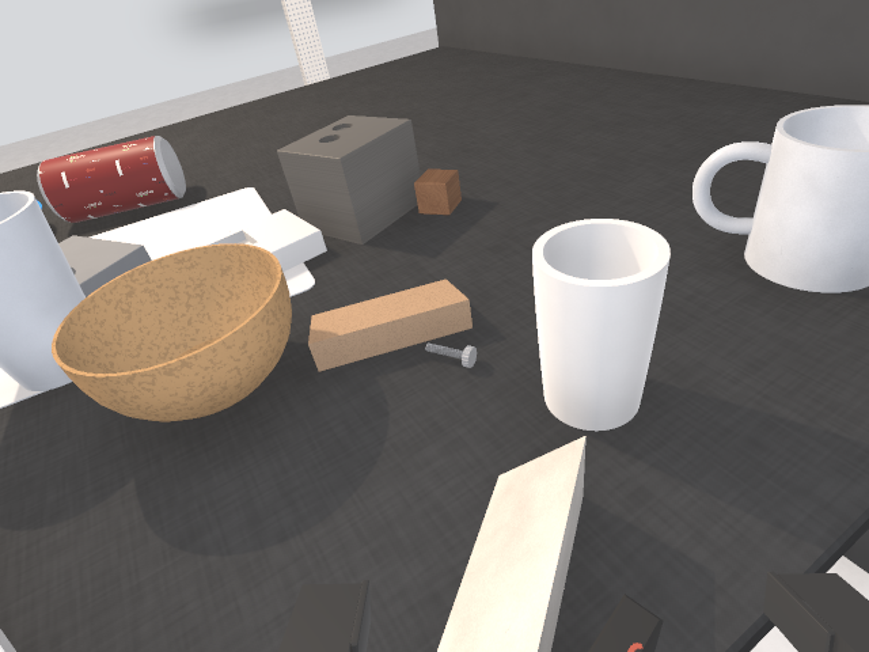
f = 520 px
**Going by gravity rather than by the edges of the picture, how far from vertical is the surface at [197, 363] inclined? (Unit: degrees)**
1°.

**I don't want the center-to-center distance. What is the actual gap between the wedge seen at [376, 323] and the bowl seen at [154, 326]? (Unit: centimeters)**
1.1 cm.

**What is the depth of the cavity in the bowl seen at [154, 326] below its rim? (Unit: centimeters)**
5.3 cm.

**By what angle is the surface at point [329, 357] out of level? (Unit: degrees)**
90°.

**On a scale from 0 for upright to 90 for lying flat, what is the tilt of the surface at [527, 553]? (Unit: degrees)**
43°.

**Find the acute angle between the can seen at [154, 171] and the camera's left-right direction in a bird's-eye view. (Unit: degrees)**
14°.

